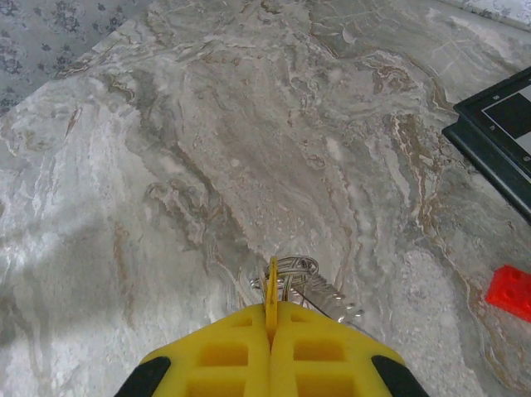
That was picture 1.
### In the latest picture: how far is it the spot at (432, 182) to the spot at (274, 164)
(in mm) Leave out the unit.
166

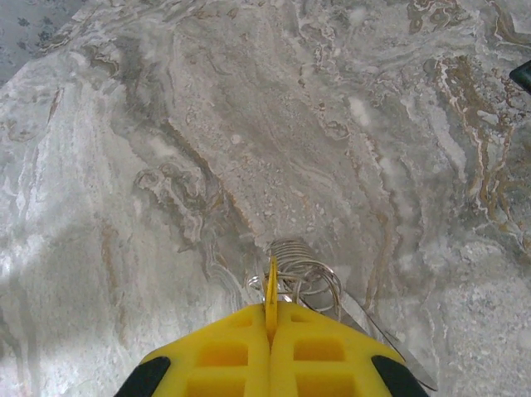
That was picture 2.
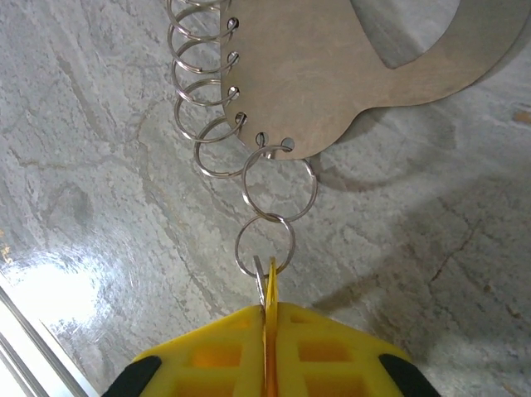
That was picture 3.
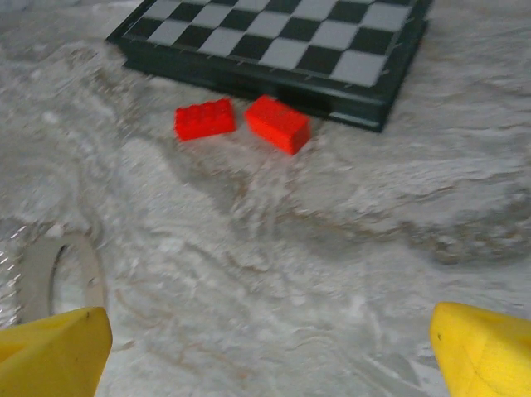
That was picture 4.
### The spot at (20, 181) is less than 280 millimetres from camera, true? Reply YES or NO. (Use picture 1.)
NO

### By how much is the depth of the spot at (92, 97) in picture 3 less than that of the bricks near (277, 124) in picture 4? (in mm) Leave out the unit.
173

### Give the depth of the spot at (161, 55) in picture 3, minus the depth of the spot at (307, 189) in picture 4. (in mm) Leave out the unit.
-184

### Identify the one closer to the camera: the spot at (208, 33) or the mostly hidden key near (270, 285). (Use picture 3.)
mostly hidden key near (270, 285)

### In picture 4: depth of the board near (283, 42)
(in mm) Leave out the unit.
345

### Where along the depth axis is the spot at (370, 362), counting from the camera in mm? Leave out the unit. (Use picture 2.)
61

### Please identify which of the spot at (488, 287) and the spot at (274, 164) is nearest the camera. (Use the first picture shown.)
spot at (488, 287)

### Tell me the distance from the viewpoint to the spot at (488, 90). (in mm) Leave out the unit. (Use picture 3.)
75

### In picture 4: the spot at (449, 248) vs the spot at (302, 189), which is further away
spot at (302, 189)

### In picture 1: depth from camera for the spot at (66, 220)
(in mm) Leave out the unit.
388

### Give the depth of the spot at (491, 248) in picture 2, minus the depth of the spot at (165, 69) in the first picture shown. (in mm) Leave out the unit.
-255

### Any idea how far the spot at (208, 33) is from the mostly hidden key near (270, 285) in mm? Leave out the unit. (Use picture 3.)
84

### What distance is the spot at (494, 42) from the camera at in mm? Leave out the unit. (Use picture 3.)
74

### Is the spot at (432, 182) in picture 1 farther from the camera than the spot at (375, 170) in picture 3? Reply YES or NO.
YES

